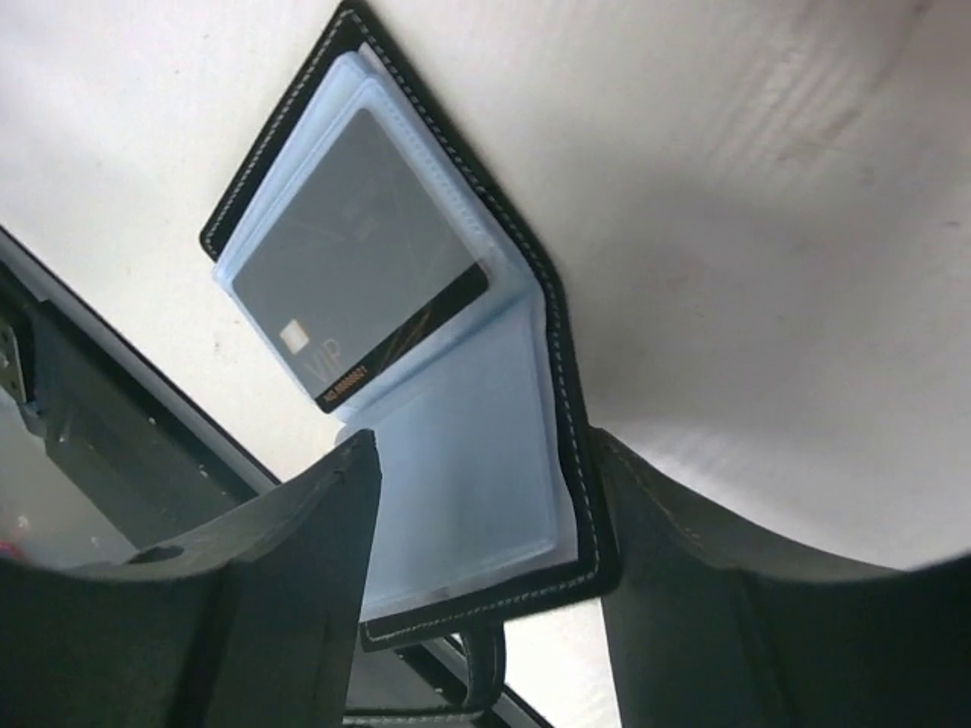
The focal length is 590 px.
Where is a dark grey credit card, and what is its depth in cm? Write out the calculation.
Location: (361, 266)
Opposite edges: (295, 195), (413, 346)
Apparent span = √((413 - 295)² + (346 - 195)²) = 192 px
Real span ≈ 5.4 cm
Distance = focal length · real span / apparent span = 590 · 5.4 / 192 = 16.6 cm
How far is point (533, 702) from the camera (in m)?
0.229
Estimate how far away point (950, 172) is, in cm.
10.0
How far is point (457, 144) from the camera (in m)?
0.144
